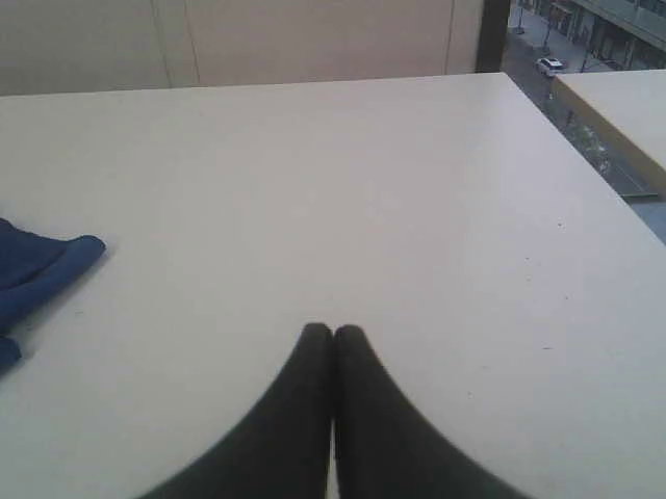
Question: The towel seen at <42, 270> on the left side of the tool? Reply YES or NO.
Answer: YES

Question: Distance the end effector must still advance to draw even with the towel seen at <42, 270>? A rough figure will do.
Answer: About 25 cm, forward only.

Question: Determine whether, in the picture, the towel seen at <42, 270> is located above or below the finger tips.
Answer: The towel seen at <42, 270> appears above the finger tips in the picture.

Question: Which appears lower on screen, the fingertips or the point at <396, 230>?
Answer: The fingertips are lower in the image.

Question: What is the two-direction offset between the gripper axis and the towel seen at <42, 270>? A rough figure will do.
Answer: Move the gripper 21 cm left and 9 cm down.

